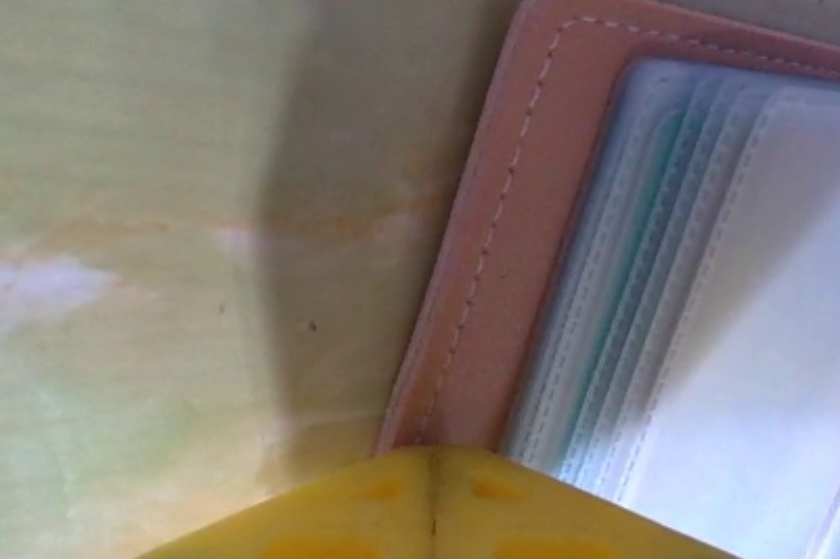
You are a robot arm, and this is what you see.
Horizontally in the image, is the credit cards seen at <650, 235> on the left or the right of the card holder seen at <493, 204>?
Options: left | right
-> right
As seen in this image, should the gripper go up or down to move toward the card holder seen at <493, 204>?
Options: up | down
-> up
